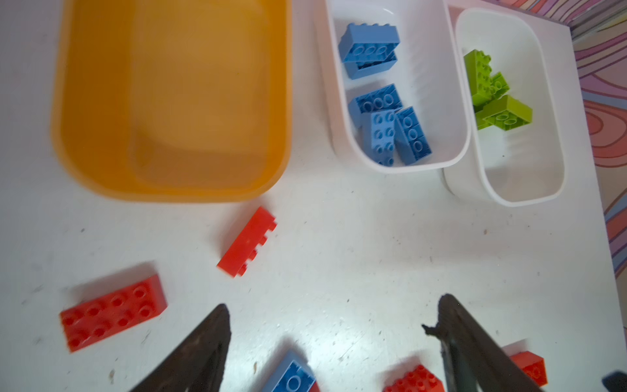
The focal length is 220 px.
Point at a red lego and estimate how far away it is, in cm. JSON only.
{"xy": [101, 317], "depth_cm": 18.0}
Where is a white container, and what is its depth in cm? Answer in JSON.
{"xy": [510, 170], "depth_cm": 35.6}
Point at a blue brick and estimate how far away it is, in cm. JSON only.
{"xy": [366, 42], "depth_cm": 23.9}
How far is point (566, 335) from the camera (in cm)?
36.0
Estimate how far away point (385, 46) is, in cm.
25.6
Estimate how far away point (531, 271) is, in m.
0.353
